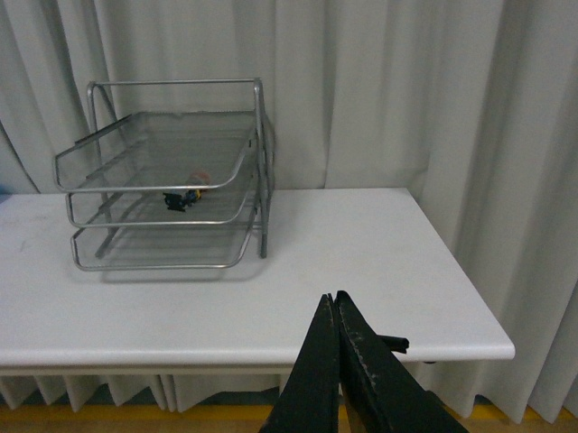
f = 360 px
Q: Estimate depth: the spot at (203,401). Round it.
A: around 120 centimeters
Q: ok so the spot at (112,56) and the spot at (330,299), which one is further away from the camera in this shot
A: the spot at (112,56)
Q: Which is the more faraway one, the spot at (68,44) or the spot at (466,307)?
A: the spot at (68,44)
